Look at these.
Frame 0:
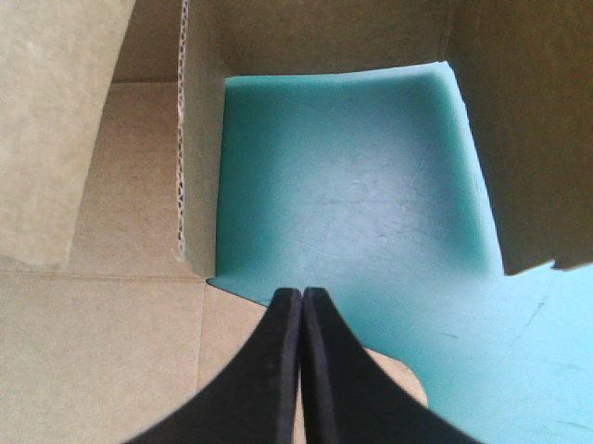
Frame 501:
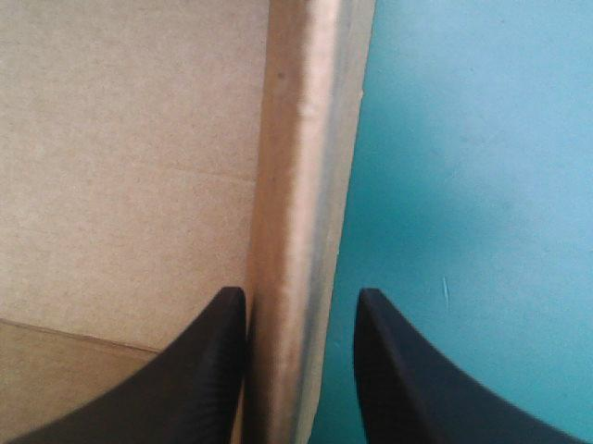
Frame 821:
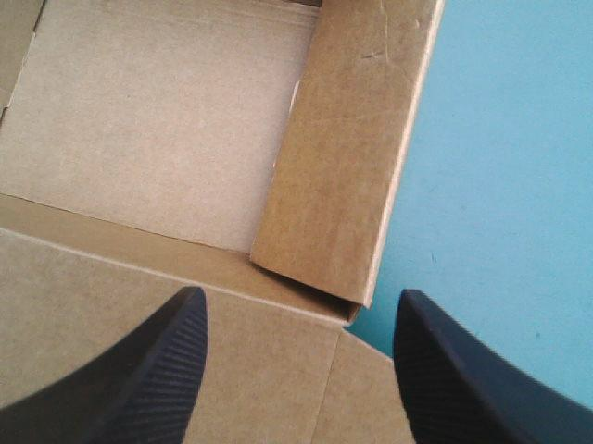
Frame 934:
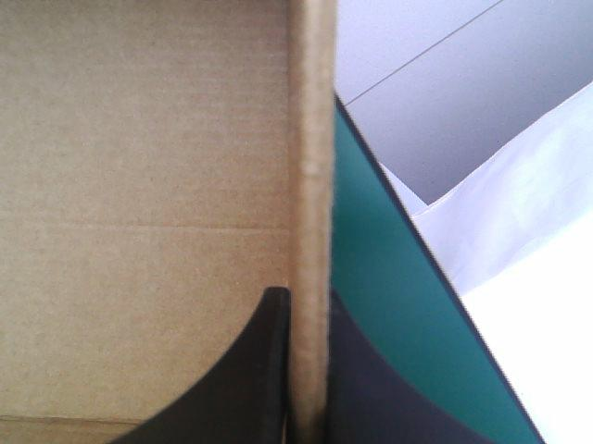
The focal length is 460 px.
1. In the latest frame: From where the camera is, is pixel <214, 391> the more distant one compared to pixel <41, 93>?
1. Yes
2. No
2.
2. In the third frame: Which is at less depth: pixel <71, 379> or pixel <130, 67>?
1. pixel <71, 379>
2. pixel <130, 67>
1.
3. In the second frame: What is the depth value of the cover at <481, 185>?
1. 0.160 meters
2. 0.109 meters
1.
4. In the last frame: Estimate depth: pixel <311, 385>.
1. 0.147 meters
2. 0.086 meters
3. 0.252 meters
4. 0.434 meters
2.
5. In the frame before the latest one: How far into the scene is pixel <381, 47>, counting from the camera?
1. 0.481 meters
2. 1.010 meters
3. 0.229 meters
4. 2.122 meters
3.
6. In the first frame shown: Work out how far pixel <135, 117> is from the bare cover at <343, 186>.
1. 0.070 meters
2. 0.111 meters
2.
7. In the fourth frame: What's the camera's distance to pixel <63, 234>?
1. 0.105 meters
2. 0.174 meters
2.
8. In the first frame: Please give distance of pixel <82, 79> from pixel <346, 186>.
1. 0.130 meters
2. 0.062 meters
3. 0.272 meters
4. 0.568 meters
1.
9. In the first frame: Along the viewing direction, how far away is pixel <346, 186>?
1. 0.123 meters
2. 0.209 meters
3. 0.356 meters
2.
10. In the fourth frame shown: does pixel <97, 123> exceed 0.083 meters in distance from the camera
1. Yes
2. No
1.
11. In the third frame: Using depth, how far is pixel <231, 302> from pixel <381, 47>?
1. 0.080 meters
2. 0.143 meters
2.
